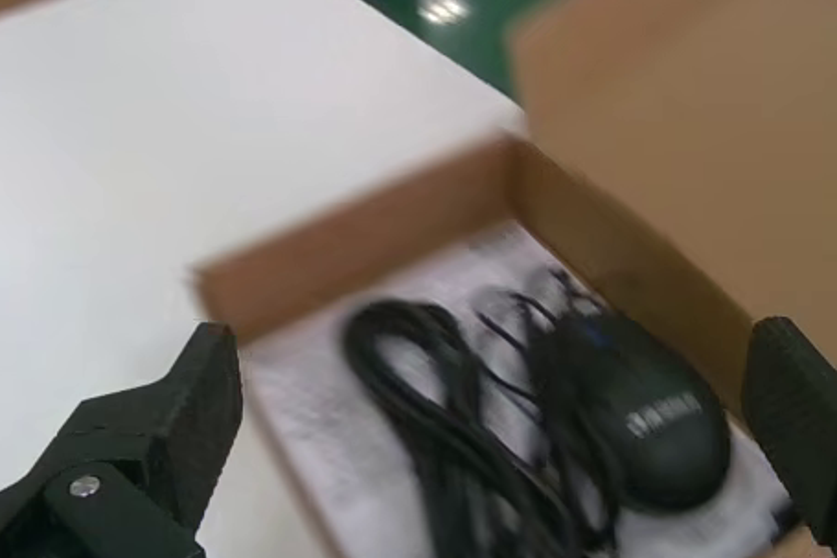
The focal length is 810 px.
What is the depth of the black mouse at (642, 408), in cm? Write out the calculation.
Physical size ≈ 9.0 cm
Edge pixels: (582, 314), (703, 503)
Size in pixels = √((703 − 582)² + (503 − 314)²) = 224 px
Depth = focal length × physical size ÷ size in pixels = 810 × 9.0 ÷ 224 = 32.5 cm
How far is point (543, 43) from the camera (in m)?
0.378
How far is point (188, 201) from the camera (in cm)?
46.3
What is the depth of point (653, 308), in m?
0.362
